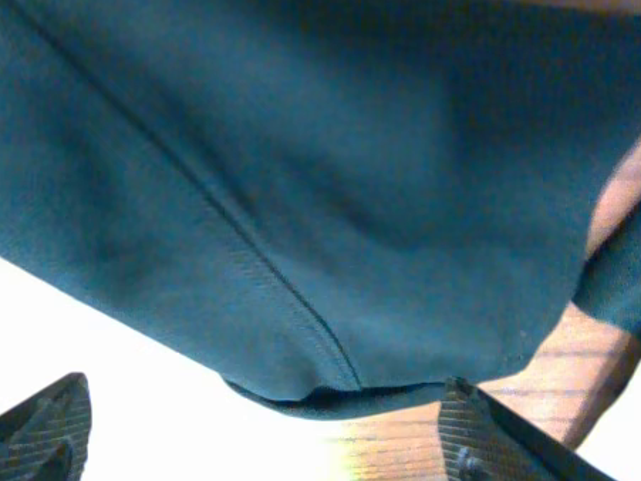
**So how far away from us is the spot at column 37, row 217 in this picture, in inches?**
4.7

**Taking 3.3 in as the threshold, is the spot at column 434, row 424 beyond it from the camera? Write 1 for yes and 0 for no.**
1

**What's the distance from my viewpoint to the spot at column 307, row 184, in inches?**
5.2

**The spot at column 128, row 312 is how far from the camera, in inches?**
5.3

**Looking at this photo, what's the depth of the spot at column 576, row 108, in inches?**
5.2

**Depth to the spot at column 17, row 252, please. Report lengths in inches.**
4.8

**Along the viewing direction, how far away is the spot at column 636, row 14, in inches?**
4.9

